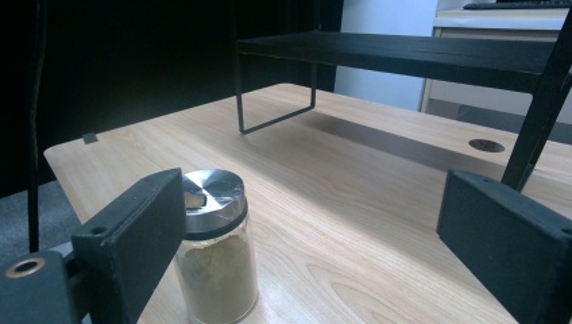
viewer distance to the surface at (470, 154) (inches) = 22.6
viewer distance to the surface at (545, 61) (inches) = 12.5
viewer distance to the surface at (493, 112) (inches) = 60.3
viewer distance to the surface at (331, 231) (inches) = 15.5
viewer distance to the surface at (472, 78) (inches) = 12.2
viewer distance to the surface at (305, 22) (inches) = 66.3
